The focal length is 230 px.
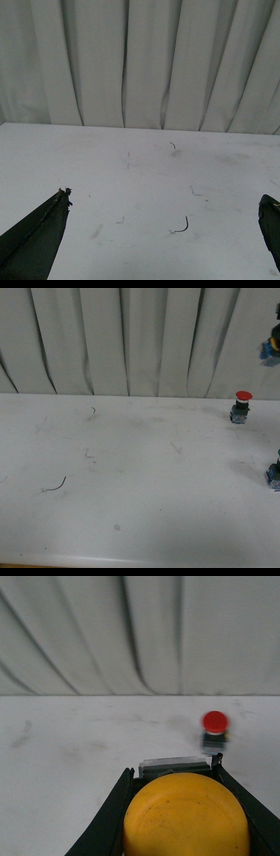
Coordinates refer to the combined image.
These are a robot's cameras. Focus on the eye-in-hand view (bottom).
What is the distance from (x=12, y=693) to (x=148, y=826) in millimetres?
572

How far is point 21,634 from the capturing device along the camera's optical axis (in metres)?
0.377

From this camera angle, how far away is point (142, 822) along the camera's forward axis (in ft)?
0.213

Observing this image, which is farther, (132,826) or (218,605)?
(218,605)

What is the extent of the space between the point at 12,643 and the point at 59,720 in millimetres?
169

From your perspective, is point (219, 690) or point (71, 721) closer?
point (219, 690)

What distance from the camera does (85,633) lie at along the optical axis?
0.343 meters

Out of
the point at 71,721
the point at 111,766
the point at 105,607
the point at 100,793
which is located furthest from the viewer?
the point at 71,721

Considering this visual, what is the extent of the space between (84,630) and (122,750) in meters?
0.206

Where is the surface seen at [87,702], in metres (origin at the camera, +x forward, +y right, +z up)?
(0.506, -0.113, 0.030)

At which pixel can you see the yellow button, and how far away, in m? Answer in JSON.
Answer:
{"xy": [185, 815], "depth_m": 0.064}

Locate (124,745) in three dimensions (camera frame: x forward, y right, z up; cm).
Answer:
(41.7, -2.8, -5.4)

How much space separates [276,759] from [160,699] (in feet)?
0.748

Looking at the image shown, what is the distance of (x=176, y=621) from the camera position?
0.309 m

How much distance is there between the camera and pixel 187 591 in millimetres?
263

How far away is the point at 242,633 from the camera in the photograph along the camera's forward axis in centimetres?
30.4

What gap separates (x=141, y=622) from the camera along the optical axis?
316 millimetres

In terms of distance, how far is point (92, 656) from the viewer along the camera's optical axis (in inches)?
15.33
